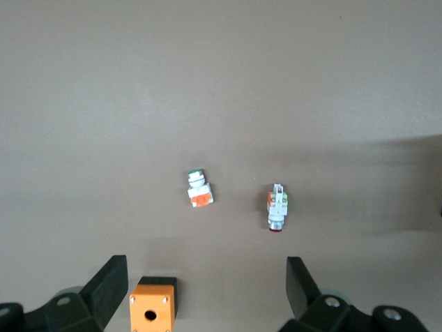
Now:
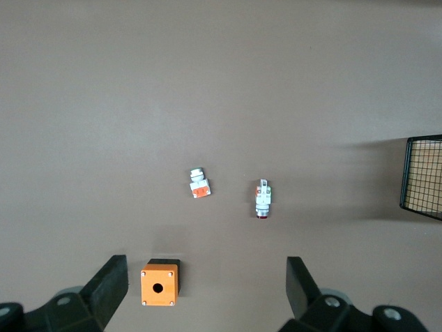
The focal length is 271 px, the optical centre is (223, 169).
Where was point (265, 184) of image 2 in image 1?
[280, 191]
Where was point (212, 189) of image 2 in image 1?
[216, 195]
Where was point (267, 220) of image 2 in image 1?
[281, 233]
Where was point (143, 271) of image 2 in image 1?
[132, 296]
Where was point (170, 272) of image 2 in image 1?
[165, 297]
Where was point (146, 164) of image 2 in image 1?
[133, 165]
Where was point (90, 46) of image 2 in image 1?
[58, 14]
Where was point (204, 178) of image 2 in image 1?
[205, 183]
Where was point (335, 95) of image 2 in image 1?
[369, 80]
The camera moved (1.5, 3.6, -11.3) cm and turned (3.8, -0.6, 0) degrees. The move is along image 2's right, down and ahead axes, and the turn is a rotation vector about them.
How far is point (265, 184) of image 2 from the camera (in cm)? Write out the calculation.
In image 1: (280, 191)
Lens distortion: small
With the camera's turn undone = (280, 191) rotated by (-3.8, 0.6, 0) degrees = (283, 209)
Parallax in y = 209 − 184 = 25 px
Pixels from centre = 209 − 169 = 40 px
Depth = (focal length × move down − pixels from centre × move ahead) ÷ parallax = (271 × 3.6 − 40 × (-11.3)) ÷ 25 = (975.6 − (-452)) ÷ 25 = 1427.6 ÷ 25 = 57.1 cm
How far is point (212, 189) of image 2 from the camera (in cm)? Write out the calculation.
In image 1: (216, 195)
Lens distortion: small
With the camera's turn undone = (216, 195) rotated by (-3.8, 0.6, 0) degrees = (219, 213)
Parallax in y = 213 − 189 = 24 px
Pixels from centre = 213 − 169 = 44 px
Depth = (focal length × move down − pixels from centre × move ahead) ÷ parallax = (271 × 3.6 − 44 × (-11.3)) ÷ 24 = (975.6 − (-497.2)) ÷ 24 = 1472.8 ÷ 24 = 61.4 cm
